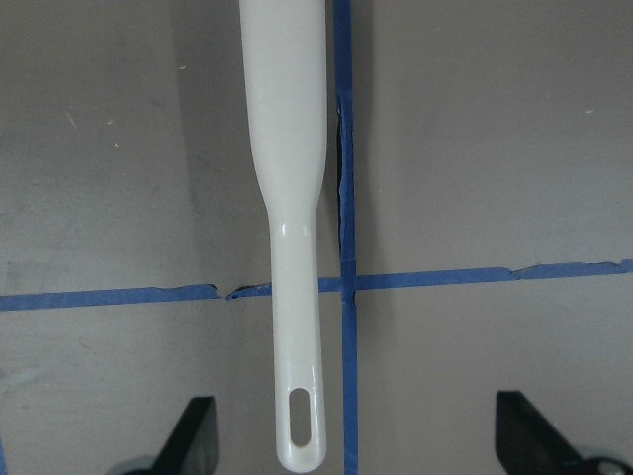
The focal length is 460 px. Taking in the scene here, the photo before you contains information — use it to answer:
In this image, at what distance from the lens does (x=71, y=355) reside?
290mm

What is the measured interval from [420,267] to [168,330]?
165 mm

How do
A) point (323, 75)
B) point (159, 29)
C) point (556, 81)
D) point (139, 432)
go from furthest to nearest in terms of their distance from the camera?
point (139, 432)
point (556, 81)
point (159, 29)
point (323, 75)

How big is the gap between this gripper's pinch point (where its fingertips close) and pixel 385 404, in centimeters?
16.8

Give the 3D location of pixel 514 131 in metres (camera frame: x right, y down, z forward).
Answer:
(0.120, -0.066, 0.280)

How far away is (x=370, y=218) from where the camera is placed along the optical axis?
11.22 inches

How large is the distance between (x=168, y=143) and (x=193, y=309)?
0.102m

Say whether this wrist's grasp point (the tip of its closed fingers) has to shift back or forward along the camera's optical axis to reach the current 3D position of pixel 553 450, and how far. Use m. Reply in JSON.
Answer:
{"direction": "back", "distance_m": 0.050}

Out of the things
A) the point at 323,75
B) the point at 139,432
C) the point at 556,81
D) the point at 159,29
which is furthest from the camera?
the point at 139,432

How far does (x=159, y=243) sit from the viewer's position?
0.914 feet

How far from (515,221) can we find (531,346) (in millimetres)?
90

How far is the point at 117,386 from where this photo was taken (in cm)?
29.7

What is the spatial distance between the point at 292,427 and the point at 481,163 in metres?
0.188

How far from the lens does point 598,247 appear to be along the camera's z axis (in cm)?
30.2

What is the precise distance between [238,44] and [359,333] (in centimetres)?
19.1

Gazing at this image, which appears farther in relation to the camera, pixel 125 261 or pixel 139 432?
pixel 139 432

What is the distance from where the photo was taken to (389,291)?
0.297 m

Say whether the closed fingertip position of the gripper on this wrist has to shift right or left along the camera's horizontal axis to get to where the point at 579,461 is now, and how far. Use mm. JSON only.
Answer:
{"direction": "right", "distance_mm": 51}

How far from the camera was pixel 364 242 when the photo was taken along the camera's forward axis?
0.946 feet

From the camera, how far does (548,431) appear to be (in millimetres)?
118

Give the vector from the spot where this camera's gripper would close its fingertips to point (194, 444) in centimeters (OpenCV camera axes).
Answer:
(-4.5, -0.3, -3.9)

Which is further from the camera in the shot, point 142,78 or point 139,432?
point 139,432

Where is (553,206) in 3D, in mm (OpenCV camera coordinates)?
(150, -21, 293)

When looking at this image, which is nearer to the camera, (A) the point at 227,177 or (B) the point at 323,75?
(B) the point at 323,75

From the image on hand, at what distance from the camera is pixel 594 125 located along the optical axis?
283 millimetres

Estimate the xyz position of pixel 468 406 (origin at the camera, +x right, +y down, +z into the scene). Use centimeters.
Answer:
(10.5, 11.7, 32.1)

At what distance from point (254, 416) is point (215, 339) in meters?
0.061
